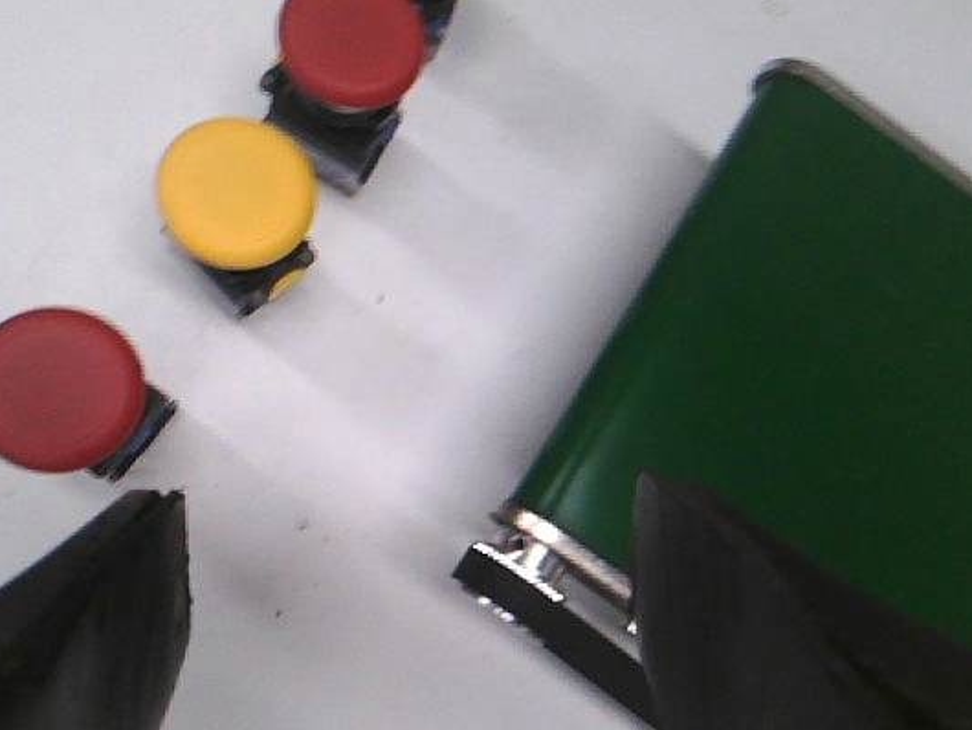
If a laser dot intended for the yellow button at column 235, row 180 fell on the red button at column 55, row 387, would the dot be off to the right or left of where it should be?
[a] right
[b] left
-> b
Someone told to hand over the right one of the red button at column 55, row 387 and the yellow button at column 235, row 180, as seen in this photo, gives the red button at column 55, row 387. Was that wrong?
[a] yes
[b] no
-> a
